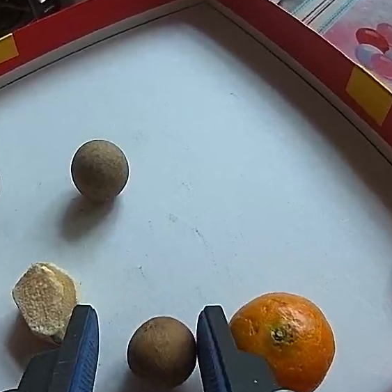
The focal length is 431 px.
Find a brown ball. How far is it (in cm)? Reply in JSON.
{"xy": [162, 351], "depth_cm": 11.5}
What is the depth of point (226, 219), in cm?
16.1
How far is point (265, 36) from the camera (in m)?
0.210
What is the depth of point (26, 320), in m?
0.136
